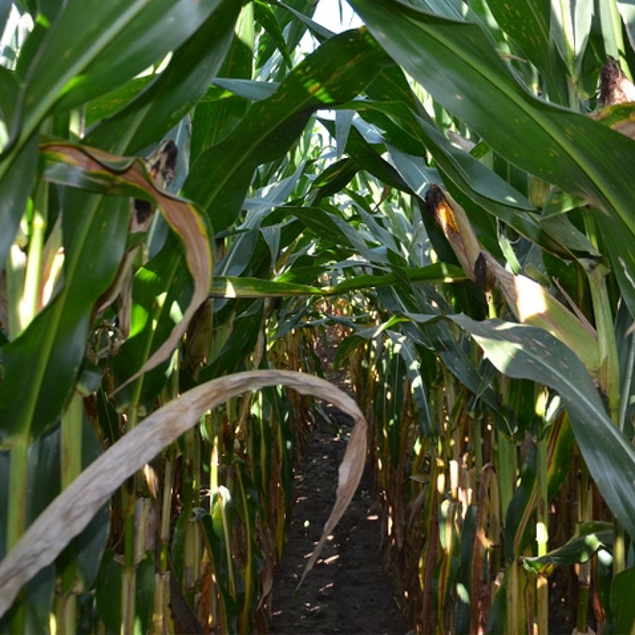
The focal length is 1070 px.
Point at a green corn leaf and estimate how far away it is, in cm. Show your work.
Pixel: (279, 121)
Edges: (197, 201), (367, 36)
Size in pixels = sqrt((367 - 197)^2 + (201 - 36)^2) = 237 px
Actual size ≈ 24.2 cm
Distance = focal length * actual size / size in pixels = 1070 * 24.2 / 237 = 109.3 cm
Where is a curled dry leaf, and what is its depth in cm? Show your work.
Pixel: (140, 185)
Edges: (63, 142), (201, 304)
Size in pixels = sqrt((201 - 63)^2 + (304 - 142)^2) = 213 px
Actual size ≈ 16.7 cm
Distance = focal length * actual size / size in pixels = 1070 * 16.7 / 213 = 83.9 cm
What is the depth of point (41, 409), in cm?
93.4
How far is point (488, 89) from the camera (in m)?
0.969
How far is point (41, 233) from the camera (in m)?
0.957
